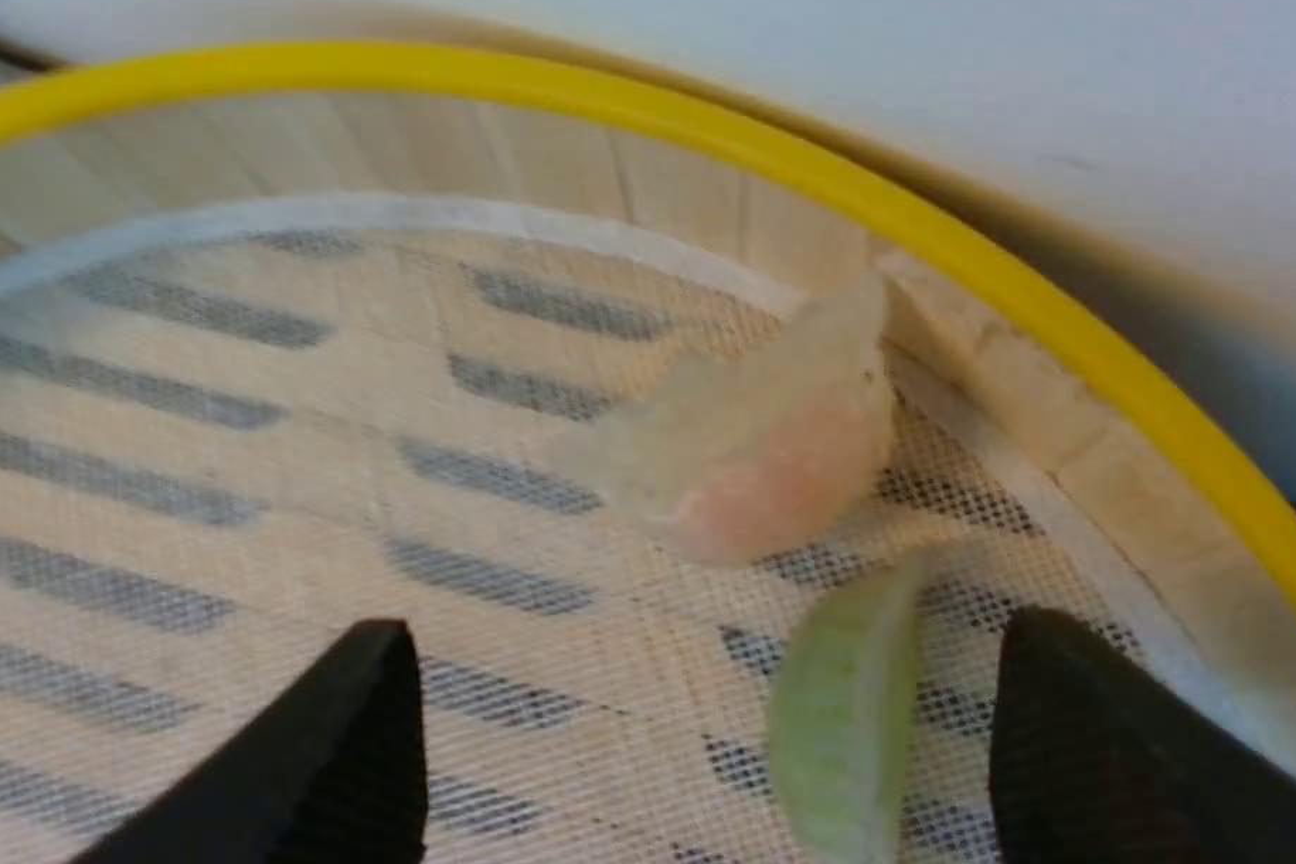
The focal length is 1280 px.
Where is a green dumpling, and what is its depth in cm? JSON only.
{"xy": [846, 707], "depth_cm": 16.4}
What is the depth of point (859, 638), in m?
0.17
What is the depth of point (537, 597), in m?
0.18
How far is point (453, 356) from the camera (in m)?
0.19
